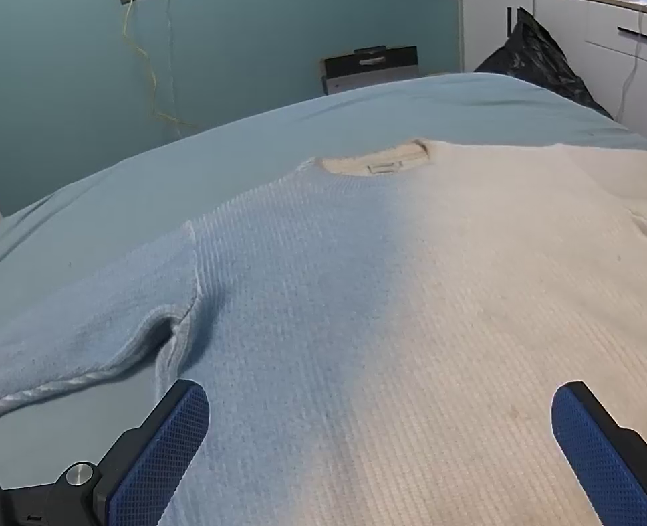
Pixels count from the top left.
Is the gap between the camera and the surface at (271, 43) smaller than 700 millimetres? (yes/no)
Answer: No.
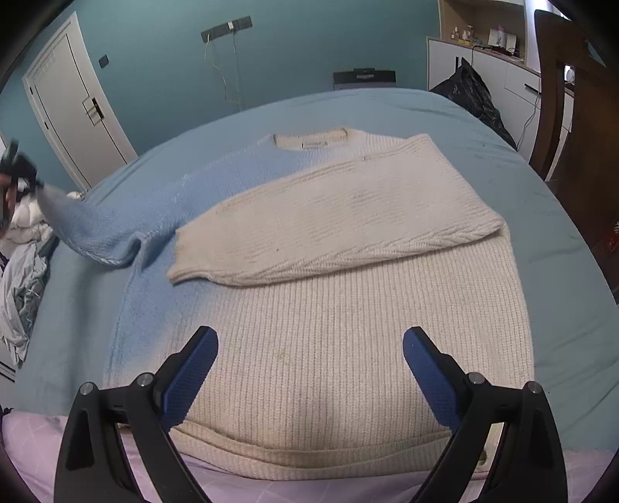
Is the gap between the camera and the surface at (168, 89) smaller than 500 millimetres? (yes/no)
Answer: No.
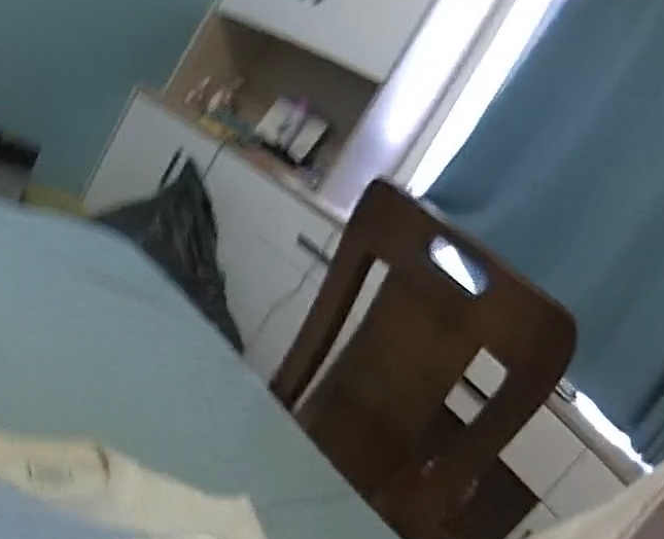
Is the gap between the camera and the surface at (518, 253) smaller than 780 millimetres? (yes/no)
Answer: No.
